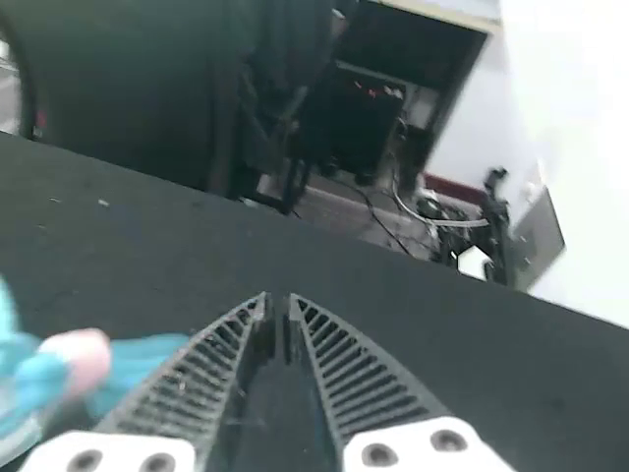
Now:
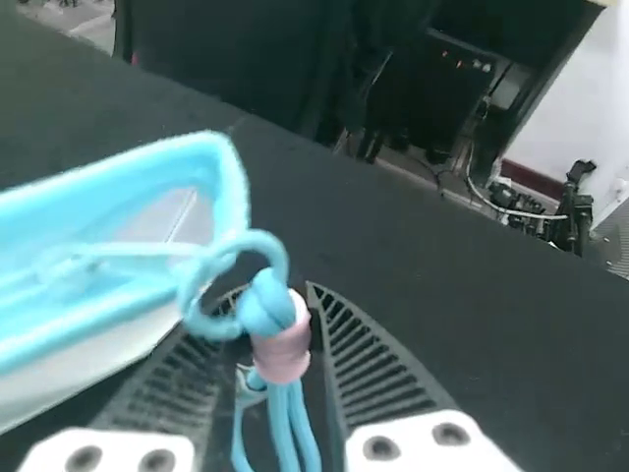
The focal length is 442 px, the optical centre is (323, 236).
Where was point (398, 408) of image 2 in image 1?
on the gripper
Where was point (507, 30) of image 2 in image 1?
[410, 56]
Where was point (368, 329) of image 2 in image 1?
on the gripper
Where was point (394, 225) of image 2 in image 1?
[296, 270]
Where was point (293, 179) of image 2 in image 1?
[193, 236]
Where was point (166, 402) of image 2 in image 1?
on the gripper
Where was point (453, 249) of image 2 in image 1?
[354, 285]
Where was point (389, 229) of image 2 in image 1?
[292, 274]
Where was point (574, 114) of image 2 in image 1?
[481, 127]
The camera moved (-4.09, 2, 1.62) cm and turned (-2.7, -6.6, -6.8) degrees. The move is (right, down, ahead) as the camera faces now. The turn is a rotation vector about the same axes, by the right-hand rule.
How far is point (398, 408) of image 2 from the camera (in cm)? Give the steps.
Same point in image 1: it moves with the camera, so can't triangulate
Depth by eye ~ 8.6 cm
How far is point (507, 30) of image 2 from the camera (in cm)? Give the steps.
Same point in image 1: (410, 56)
Lens distortion: small
Without the rotation = (410, 56) rotated by (2.7, 6.6, 6.8) degrees = (490, 40)
Parallax in x = 490 - 507 = -17 px
Pixels from centre = 490 - 323 = 167 px
Depth = (focal length * move right - pixels from centre * move ahead) / parallax = (442 * (-4.09) - 167 * 1.62) / (-17) = (-1807.78 - 270.54) / (-17) = -2078.32 / (-17) = 122.3 cm
